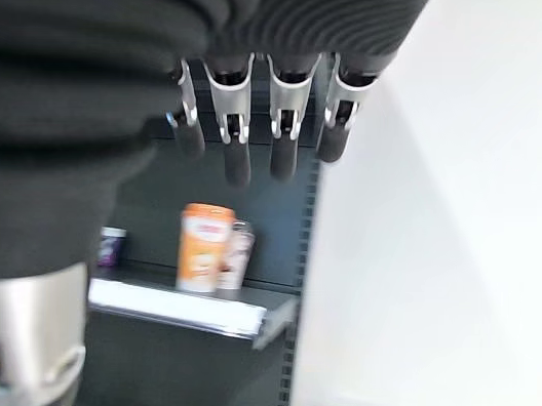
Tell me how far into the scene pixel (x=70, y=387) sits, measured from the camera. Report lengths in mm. 72 mm
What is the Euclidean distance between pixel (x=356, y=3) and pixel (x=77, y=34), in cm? 5.2 cm
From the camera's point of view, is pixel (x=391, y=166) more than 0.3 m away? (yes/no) yes
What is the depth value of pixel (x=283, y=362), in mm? 594 mm
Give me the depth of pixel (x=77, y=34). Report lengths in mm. 44 mm
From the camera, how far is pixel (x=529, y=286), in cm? 53.4 cm
